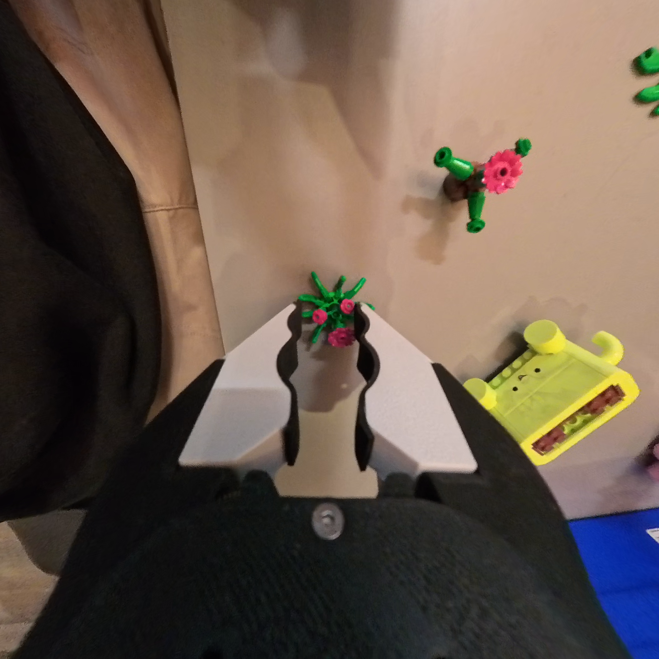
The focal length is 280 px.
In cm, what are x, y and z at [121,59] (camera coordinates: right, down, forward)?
(-11.3, -14.6, 15.0)

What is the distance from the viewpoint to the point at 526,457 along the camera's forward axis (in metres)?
0.065

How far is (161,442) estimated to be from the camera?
2.65 inches

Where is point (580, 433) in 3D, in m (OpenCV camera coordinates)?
(0.138, 0.057, 0.152)

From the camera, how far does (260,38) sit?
119 mm

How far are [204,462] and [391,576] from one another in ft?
0.144

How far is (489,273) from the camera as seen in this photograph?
0.160m

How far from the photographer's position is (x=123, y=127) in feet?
0.510

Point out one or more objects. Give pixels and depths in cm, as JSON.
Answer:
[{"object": "grey table", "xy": [321, 142], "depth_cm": 13.4}, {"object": "black sleeve", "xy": [53, 285], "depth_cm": 12.9}, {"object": "small flower sprig", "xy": [331, 313], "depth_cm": 14.9}, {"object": "lime green pot", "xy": [556, 395], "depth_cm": 14.5}]

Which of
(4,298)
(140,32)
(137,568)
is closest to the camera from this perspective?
(137,568)

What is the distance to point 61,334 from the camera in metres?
0.140

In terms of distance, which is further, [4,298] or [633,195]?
[633,195]

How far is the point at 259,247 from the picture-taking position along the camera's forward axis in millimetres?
151

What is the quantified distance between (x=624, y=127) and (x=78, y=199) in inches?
10.73

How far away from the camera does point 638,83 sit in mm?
128

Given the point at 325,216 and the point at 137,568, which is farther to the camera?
the point at 325,216

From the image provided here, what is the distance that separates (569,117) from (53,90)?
0.795ft

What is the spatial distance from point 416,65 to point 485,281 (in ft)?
0.364
